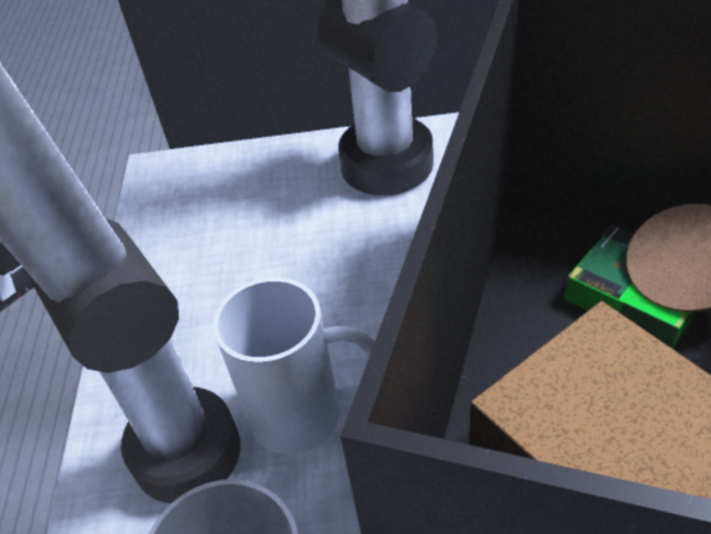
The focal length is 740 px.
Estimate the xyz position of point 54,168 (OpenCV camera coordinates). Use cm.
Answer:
(-13.5, -4.4, 33.0)

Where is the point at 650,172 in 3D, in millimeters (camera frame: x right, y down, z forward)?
(235, -75, 596)

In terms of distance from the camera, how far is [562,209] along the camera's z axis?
25.56 inches

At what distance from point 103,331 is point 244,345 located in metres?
0.151

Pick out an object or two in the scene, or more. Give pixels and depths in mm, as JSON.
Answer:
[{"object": "coaster", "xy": [692, 258], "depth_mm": 550}, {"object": "mug", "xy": [291, 380], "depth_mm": 465}]

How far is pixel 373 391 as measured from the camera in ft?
0.965

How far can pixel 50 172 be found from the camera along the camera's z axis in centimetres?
32.8

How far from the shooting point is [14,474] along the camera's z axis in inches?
63.04

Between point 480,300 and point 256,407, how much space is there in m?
0.212

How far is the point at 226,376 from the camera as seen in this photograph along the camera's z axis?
580mm

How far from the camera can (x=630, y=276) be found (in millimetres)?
563

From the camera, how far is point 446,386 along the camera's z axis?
48.8 cm

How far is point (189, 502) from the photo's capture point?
1.399 ft
